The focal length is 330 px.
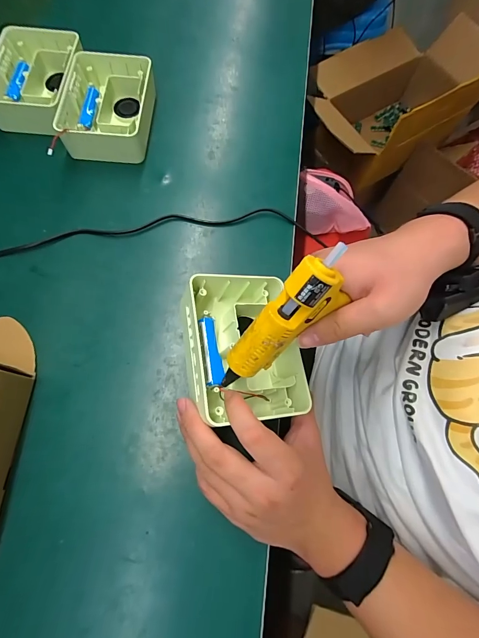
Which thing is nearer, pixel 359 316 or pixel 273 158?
pixel 359 316

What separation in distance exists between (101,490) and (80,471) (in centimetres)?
2.8

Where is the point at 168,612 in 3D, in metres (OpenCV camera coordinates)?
(-0.063, 0.256, 0.299)

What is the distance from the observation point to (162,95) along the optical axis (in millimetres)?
496

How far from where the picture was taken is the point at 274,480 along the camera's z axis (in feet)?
0.871

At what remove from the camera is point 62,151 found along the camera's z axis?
17.11 inches

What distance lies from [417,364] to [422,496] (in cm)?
12.6

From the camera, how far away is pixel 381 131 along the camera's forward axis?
42.41 inches

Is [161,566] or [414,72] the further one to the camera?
[414,72]

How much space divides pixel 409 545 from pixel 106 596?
29.7cm

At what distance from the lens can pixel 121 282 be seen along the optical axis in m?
0.391

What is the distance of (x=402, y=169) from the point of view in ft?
3.458

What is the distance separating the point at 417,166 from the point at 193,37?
823mm

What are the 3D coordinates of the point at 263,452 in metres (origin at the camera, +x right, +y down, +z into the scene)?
(0.017, 0.100, 0.256)

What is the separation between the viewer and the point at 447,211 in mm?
296

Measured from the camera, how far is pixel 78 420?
34.6 cm

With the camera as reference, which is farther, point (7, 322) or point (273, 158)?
point (273, 158)

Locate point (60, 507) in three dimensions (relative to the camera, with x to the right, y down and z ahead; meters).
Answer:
(-0.173, 0.181, 0.321)

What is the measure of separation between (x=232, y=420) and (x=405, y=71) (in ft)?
3.937

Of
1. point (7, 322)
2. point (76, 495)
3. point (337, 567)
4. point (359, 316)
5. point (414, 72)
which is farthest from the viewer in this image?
point (414, 72)

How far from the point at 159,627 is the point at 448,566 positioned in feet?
0.910

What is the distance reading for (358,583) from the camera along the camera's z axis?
0.280 m

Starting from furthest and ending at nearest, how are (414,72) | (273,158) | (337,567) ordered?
(414,72)
(273,158)
(337,567)
